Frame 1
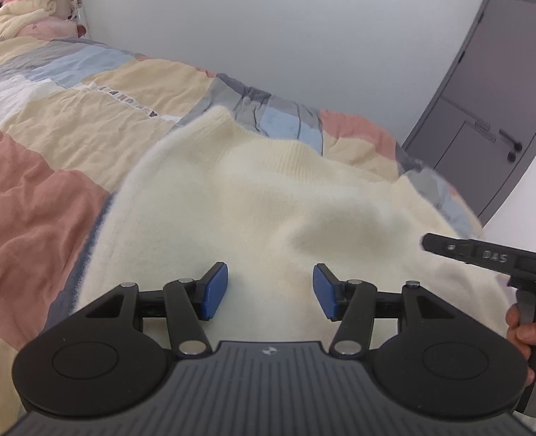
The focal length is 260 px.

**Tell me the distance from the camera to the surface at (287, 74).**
Roughly 154.4 cm from the viewpoint.

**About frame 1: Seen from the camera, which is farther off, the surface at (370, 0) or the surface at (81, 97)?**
The surface at (370, 0) is further.

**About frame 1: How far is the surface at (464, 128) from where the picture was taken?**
125.6 cm.

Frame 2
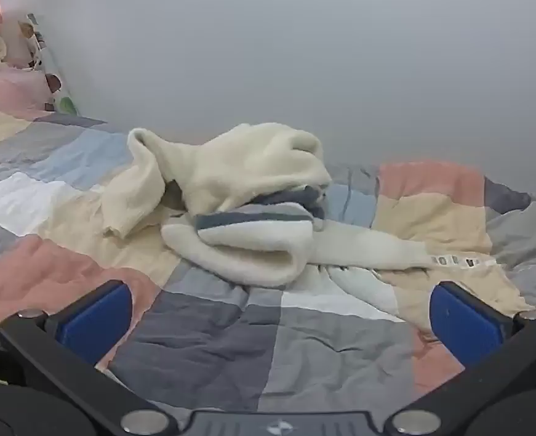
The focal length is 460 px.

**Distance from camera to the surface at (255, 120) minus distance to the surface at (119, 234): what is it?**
Looks like 123.3 cm.

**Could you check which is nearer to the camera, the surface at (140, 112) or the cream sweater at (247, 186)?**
The cream sweater at (247, 186) is nearer.

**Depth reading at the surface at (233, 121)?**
Maybe 188.0 cm.

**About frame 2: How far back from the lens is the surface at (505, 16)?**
Close to 150.8 cm.

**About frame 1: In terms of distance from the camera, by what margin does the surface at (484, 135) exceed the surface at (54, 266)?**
It's 91.7 cm farther away.

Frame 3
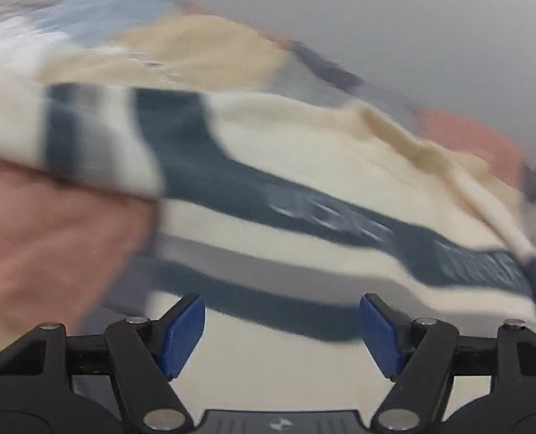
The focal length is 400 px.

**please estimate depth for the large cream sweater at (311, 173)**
Close to 42.3 cm.

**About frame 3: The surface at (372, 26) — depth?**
The camera is 141.4 cm from the surface at (372, 26).

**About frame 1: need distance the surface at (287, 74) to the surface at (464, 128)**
I get 120.6 cm.

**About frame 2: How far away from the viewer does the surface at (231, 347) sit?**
Roughly 48.6 cm.

